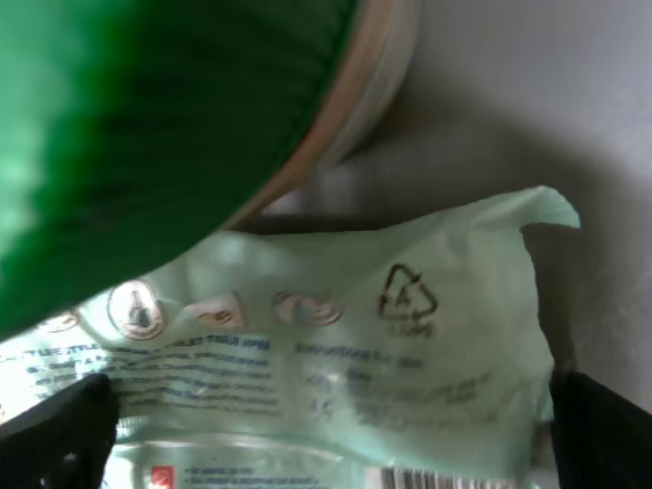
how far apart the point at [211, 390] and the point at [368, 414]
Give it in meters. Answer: 0.031m
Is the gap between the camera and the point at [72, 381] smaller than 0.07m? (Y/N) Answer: N
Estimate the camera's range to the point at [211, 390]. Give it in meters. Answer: 0.085m
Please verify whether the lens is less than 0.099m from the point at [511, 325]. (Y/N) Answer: Y
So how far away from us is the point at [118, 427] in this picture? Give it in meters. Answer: 0.093m
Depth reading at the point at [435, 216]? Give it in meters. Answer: 0.074m
